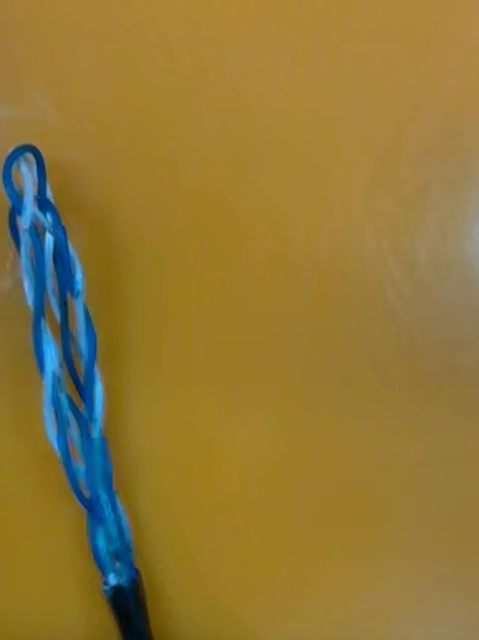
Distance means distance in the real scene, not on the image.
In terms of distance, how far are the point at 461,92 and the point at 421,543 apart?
65mm

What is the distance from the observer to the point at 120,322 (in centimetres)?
9.2

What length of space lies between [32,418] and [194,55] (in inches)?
2.15

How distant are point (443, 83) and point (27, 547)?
0.290 feet

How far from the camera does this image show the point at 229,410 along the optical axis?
95 mm

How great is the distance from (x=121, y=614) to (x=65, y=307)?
0.152ft

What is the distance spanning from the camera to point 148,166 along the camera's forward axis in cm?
9.1

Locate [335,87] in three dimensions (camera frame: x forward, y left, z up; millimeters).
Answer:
(93, -13, 31)

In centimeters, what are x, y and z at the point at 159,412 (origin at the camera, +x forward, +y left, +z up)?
(9.4, 1.2, -1.3)

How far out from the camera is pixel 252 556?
97 mm

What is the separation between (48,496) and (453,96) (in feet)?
0.26

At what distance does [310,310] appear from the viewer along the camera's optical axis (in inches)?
3.74

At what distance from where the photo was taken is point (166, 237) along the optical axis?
0.09 m

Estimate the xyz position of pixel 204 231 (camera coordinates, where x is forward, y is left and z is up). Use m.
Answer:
(0.092, 0.005, 0.012)

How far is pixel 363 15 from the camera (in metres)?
0.09

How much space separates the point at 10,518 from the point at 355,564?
5.3 centimetres

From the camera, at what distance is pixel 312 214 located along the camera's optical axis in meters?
0.09

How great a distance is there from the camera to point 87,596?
0.309ft
